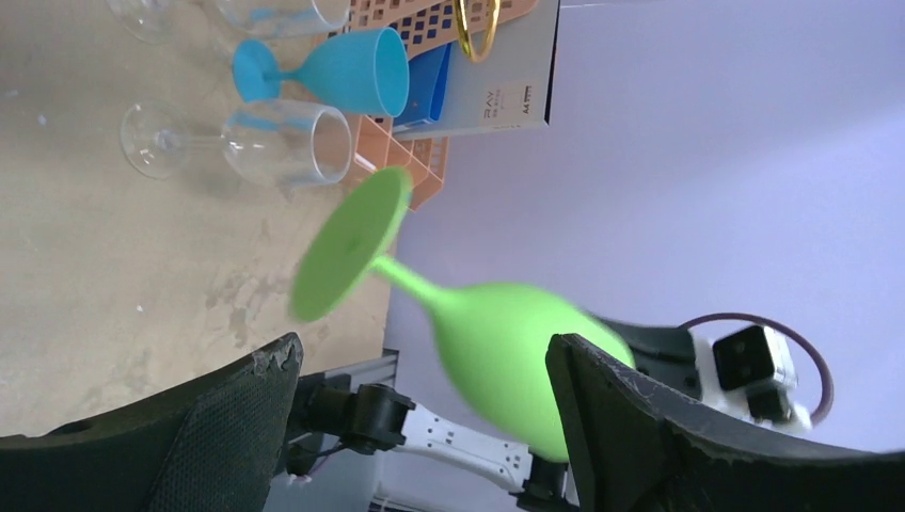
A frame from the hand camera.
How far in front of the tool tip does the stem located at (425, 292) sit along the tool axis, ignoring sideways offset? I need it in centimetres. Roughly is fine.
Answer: 5 centimetres
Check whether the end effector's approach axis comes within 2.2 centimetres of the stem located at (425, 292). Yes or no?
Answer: no
